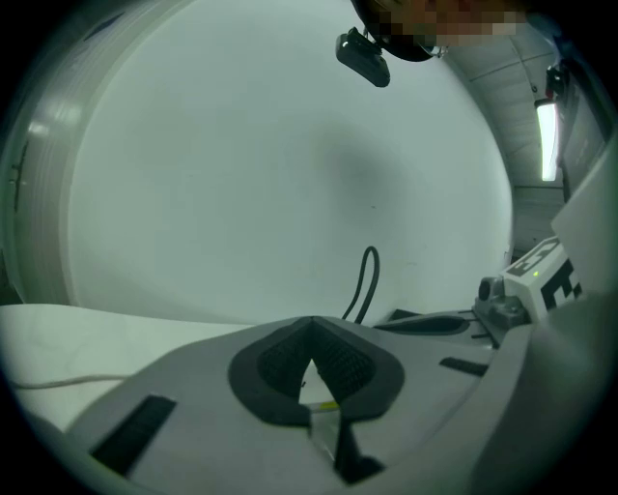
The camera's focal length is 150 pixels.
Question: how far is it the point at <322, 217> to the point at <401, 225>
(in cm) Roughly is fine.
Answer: Roughly 15 cm

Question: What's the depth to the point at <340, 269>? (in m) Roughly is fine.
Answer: Roughly 0.25 m

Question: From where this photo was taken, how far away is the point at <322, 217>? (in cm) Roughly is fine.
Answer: Roughly 22 cm

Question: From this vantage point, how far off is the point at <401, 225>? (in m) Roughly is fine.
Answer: Roughly 0.25 m

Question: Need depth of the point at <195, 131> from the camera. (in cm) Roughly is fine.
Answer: Roughly 15 cm

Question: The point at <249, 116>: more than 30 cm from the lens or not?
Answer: No

